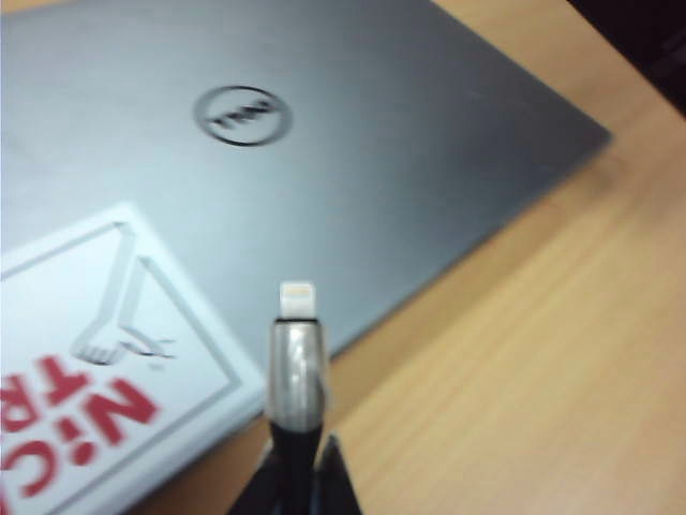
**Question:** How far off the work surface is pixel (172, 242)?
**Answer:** It's 2.0 cm up.

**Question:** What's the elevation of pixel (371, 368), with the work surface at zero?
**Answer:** Its height is 0.0 cm.

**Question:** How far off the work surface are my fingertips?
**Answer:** The drop is 7.3 cm.

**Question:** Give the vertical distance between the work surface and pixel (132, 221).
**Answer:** Its height is 2.0 cm.

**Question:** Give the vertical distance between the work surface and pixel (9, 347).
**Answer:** Its height is 2.0 cm.

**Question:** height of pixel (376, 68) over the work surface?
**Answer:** It's 2.0 cm up.

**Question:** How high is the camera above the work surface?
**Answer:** The camera is at 17.3 cm.

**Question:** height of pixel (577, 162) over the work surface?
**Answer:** It's 1.9 cm up.

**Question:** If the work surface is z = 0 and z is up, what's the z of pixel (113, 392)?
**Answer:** It's 2.0 cm up.

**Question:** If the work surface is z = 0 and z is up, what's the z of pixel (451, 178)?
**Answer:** Its height is 1.9 cm.

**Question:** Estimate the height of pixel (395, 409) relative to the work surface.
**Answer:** It's 0.0 cm up.

